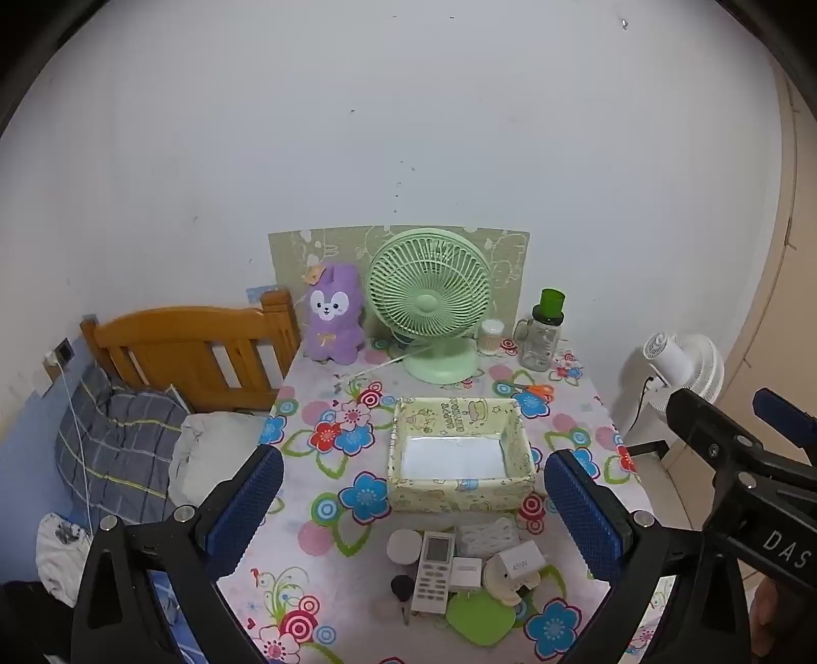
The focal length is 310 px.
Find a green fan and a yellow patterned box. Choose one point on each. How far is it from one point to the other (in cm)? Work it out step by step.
Green fan: pixel (427, 280), depth ≈ 47.7 cm
Yellow patterned box: pixel (458, 455), depth ≈ 50.3 cm
Difference in the image plane ≈ 28.8 cm
Depth difference = 50.3 − 47.7 = 2.6 cm
Total distance = √(difference in the image plane² + depth difference²) = √(28.8² + 2.6²) = 28.9 cm
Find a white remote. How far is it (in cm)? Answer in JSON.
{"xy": [429, 598], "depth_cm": 30.9}
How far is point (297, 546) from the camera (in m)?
0.375
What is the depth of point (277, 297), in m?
0.682
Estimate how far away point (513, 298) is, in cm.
73.9
